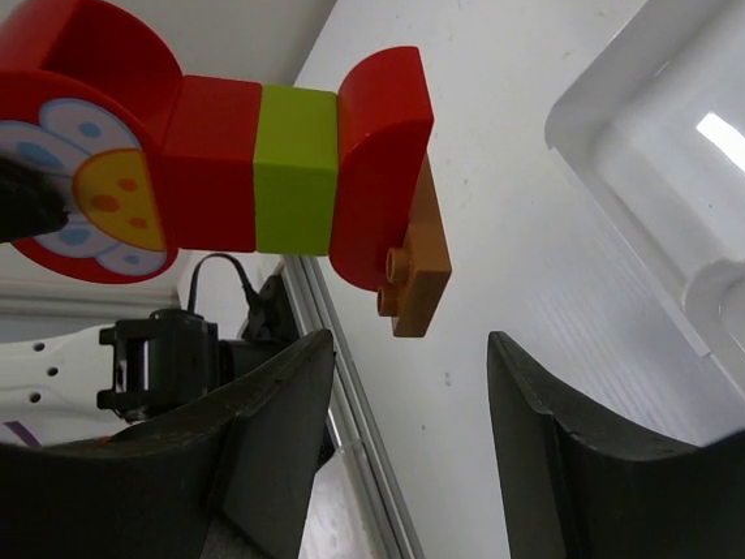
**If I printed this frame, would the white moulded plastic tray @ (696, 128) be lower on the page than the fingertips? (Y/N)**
N.

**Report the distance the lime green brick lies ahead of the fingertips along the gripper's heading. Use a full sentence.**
Along the tool axis, the lime green brick sits beyond the tool tip by 1.7 cm.

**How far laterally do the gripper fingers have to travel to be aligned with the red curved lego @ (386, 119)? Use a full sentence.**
The arm's lateral step to align the jaws with the red curved lego @ (386, 119) is 0.3 cm to the left.

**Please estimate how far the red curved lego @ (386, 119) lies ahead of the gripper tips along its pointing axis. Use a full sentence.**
The fingertips would draw even with the red curved lego @ (386, 119) after a forward move of 1.6 cm.

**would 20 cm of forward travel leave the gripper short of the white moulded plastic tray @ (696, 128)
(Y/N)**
N.

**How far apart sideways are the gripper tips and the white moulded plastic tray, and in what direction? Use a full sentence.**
I need to move sideways to line up with the white moulded plastic tray, and the move is 12.8 cm to the right.

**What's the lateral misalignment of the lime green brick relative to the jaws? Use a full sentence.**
Compared with the fingertips, the lime green brick sits off to the side by 2.5 cm to the left.

